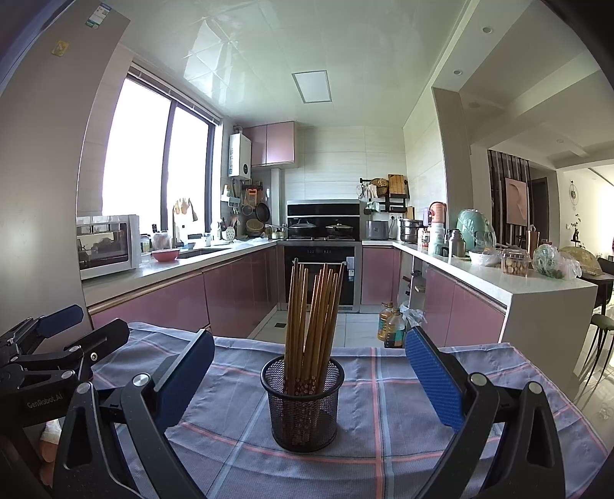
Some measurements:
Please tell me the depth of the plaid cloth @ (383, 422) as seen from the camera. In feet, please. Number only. 0.8
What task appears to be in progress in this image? A gripper appears to be positioned to handle the chopsticks or the container that holds them.
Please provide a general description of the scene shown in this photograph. The photograph shows a bright kitchen with pink cabinets, pale countertops, a large window on the left and a stove at the far end. In the foreground, a black mesh container filled with chopsticks stands on a blue plaid cloth, with dark gripper jaws visible on either side. Various appliances and kitchen items rest on the counters, and another room is visible to the right.
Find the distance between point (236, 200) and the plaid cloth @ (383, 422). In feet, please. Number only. 8.8
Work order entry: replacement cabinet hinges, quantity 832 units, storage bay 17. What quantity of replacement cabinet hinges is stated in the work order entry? The work order entry states a quantity of 832 units.
